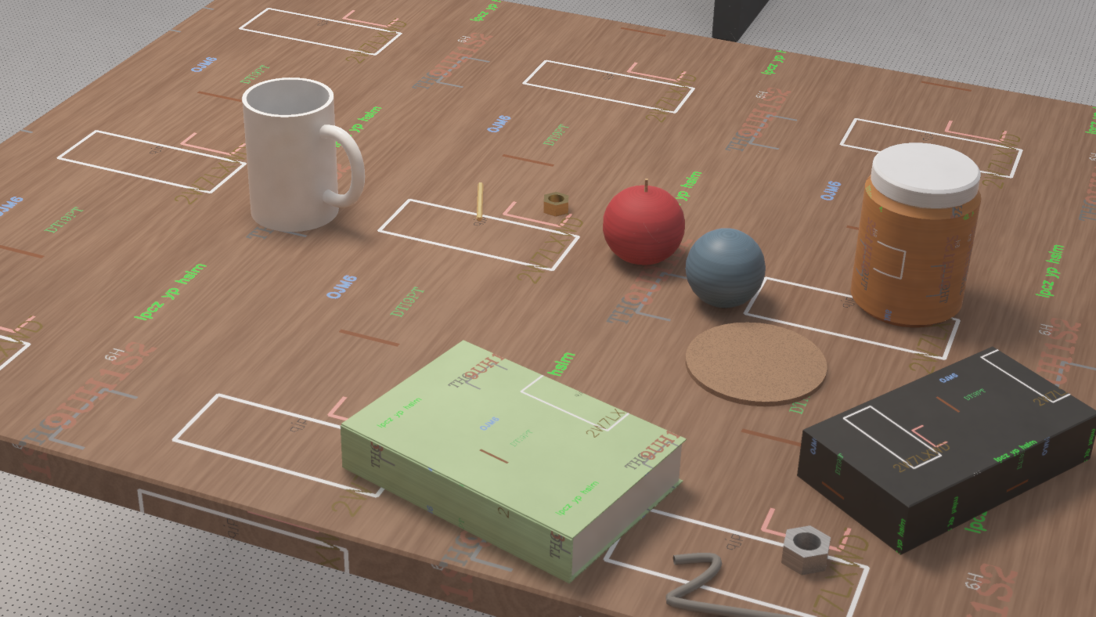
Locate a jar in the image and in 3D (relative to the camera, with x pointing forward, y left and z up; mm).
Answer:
(916, 234), at (1182, -251, 50)

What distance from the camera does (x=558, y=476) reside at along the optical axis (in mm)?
1020

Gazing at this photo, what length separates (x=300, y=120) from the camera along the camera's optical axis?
1.273m

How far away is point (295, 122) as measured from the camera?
4.174ft

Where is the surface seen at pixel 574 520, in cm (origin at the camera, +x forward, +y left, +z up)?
(98.7, -1.5, -12.0)

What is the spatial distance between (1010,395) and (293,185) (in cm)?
54.5

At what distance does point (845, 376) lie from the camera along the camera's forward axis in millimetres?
1175

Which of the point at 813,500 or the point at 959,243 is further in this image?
the point at 959,243

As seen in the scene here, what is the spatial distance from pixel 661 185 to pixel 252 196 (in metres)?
0.326

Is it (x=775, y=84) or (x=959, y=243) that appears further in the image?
(x=775, y=84)

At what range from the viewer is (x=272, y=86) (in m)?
1.322

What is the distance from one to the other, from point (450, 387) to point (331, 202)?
0.275m

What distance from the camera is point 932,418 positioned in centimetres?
107.2

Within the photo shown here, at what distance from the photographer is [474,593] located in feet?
3.294

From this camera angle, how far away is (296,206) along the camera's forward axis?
4.296 ft

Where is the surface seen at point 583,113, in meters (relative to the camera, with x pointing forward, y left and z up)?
(1.506, -0.031, 0.170)

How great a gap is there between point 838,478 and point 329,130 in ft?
1.553

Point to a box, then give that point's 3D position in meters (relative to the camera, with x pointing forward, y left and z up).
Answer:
[946,448], at (1.046, -0.240, -0.084)

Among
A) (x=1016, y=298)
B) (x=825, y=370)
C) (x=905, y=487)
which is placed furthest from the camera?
(x=1016, y=298)
